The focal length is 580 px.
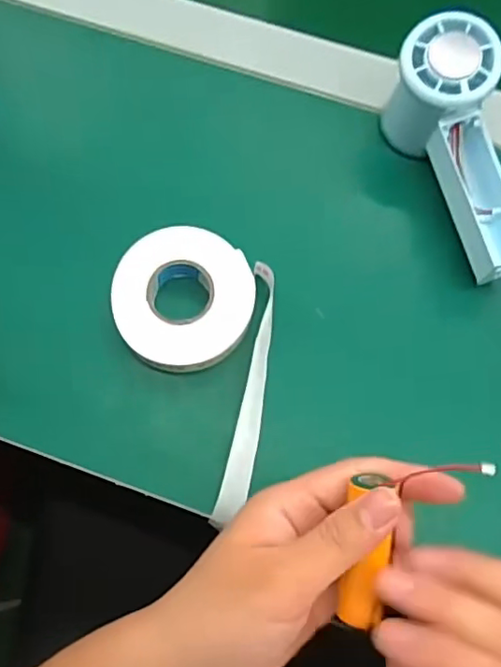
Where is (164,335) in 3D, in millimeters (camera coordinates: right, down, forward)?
(-55, 4, 369)

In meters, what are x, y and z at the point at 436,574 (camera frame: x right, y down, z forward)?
(0.081, 0.106, 0.245)

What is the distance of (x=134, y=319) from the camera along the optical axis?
1.210 ft

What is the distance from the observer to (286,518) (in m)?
0.264

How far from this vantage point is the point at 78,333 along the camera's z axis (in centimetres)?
50.1

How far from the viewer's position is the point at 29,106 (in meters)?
0.478

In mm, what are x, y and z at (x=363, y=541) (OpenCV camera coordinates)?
(48, 89, 239)

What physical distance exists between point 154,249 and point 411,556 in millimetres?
240

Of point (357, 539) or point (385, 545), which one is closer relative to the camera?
point (357, 539)

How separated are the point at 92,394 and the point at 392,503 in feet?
1.079

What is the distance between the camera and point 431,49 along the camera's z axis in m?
0.389

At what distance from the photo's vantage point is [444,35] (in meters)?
0.392

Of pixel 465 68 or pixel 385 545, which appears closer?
pixel 385 545

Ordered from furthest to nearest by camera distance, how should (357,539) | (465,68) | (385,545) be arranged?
1. (465,68)
2. (385,545)
3. (357,539)

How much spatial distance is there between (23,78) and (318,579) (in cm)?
42.8

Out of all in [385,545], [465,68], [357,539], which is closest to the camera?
[357,539]

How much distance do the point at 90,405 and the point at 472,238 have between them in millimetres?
320

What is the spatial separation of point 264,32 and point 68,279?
9.14 inches

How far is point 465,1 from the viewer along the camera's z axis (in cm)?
104.4

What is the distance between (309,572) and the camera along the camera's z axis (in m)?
0.241

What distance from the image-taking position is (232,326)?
375mm

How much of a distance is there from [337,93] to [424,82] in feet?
0.255
